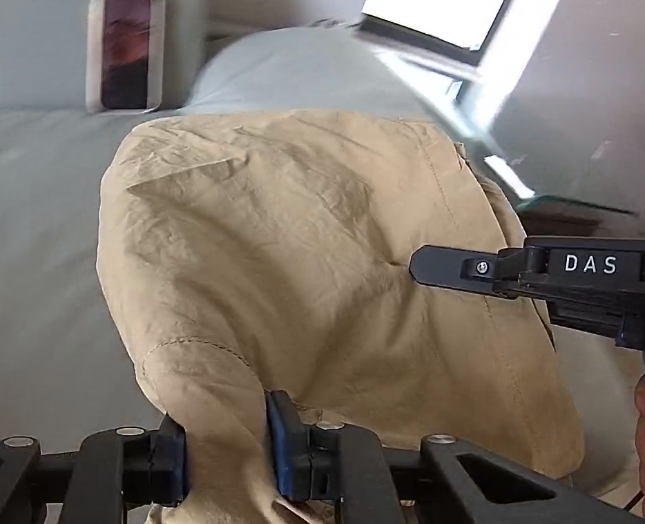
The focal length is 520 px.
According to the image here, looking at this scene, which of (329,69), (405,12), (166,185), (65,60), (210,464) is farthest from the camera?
(405,12)

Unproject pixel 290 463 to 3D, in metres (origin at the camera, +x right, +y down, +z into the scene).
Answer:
(-0.006, 0.042, 0.101)

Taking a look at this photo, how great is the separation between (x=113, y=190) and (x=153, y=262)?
42mm

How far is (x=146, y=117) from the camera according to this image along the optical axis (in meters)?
0.602

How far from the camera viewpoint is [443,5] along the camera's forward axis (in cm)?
115.4

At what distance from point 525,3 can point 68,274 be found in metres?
1.262

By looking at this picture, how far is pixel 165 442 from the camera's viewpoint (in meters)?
0.102

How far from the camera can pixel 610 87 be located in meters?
1.488

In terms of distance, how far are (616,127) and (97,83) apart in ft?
5.966

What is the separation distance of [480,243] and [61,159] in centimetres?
43.1

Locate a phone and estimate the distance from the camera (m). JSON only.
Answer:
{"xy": [128, 52], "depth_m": 0.584}

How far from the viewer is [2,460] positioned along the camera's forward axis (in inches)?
2.96

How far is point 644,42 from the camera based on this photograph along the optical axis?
1.406 meters

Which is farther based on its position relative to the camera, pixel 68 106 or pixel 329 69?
pixel 329 69

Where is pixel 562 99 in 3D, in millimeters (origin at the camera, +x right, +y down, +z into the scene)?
(757, -499, 1409)

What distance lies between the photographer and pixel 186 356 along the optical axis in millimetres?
134

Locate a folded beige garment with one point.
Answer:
[300,269]

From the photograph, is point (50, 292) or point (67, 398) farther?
point (50, 292)

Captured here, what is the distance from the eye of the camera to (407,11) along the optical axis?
1.126 meters
